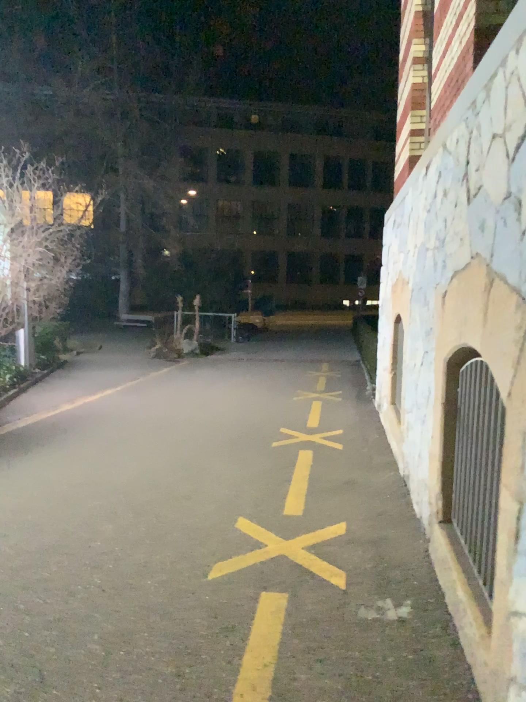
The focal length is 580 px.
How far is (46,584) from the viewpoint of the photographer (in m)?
3.30

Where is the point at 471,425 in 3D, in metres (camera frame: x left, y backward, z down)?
(-0.99, -2.73, 0.39)

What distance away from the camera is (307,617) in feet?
9.64

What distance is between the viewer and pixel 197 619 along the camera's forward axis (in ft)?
9.61

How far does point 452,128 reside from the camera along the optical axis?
325 centimetres

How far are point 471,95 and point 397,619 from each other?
250 cm

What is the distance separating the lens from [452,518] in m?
3.12

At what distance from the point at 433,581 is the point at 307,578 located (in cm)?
73

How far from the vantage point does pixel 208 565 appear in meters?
3.54

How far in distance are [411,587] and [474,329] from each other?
1617 millimetres

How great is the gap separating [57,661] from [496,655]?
6.11 feet

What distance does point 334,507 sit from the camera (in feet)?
14.6

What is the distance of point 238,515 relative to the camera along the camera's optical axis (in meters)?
4.34

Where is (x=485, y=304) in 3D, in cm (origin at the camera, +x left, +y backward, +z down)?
(-95, -246, -16)

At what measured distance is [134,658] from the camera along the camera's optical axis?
263cm

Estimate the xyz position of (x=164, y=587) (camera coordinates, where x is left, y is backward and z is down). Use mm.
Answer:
(549, -3262, 1369)
